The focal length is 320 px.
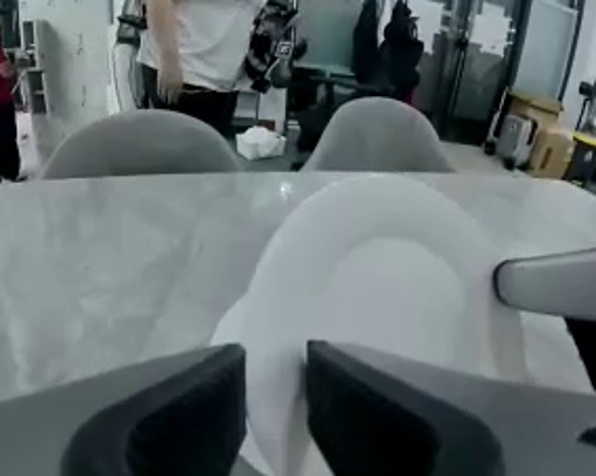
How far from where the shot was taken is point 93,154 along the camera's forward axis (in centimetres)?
38.7

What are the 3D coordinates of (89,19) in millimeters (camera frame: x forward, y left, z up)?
(1865, 1681, 1725)

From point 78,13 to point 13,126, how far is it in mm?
1084

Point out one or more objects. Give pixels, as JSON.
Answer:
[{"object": "white dinner plate", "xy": [393, 290]}]

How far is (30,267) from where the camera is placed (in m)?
0.221

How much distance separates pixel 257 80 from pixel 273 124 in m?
1.698

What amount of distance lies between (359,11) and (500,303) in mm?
3186

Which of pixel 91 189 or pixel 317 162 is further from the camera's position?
pixel 317 162

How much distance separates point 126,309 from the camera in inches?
8.32

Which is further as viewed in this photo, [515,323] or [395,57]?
[395,57]

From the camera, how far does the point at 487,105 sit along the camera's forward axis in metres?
3.267

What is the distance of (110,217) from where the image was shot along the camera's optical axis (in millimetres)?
297

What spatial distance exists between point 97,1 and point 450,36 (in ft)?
11.210

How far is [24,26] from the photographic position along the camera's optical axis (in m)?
1.749

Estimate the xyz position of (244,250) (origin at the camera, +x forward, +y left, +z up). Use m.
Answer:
(0.285, 0.048, -0.012)

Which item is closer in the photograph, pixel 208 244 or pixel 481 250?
pixel 481 250

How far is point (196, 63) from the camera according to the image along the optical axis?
1013mm

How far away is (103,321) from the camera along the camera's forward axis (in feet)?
0.651
